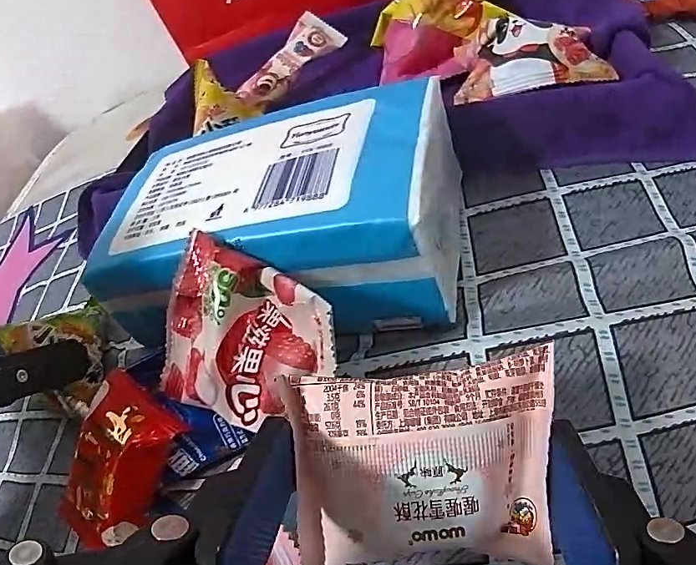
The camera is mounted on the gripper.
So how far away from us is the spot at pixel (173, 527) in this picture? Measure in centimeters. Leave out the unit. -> 7.4
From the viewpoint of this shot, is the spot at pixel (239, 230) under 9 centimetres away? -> No
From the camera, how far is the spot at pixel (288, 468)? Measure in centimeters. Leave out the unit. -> 10.7
